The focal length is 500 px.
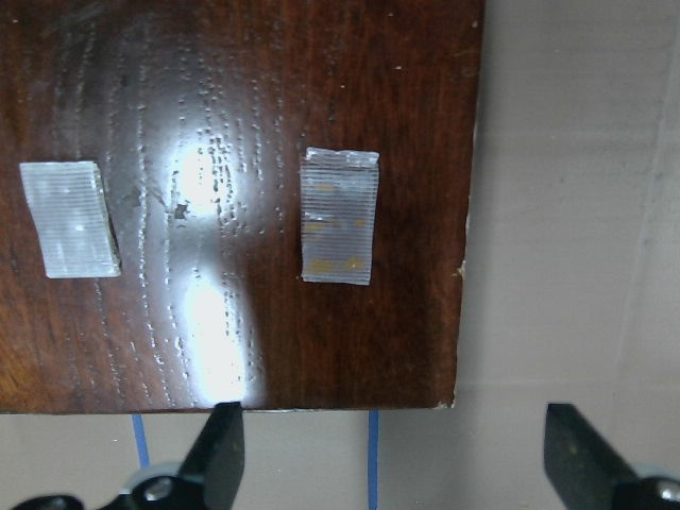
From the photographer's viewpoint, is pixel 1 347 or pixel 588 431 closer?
pixel 588 431

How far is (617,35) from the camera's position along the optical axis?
1.277ft

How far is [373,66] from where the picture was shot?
0.206 m

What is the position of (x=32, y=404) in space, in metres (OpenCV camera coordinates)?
(-0.163, 0.077, 0.255)

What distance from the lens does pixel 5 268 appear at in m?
0.231

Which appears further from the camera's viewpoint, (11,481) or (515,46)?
(11,481)

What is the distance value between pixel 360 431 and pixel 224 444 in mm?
426

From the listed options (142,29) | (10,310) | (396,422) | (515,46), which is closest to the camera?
(142,29)

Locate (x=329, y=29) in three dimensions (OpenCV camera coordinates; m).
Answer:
(-0.008, -0.092, 0.202)

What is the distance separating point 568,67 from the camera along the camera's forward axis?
15.63 inches

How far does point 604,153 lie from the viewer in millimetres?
421

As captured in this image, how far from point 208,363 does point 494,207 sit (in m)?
0.289

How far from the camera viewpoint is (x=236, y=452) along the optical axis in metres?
0.129

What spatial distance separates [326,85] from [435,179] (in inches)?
2.43

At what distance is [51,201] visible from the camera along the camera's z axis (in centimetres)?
21.9

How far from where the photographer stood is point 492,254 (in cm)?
45.1

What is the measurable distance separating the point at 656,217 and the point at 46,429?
2.077 ft

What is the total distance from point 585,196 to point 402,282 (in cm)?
27.7

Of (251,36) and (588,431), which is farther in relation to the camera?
(251,36)

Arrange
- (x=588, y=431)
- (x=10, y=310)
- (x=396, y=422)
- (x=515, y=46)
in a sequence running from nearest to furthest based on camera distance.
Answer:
(x=588, y=431), (x=10, y=310), (x=515, y=46), (x=396, y=422)

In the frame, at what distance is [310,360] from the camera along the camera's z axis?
0.248 meters

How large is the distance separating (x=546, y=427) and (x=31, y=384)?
0.803 ft

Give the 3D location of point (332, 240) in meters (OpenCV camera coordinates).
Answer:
(-0.008, -0.006, 0.228)
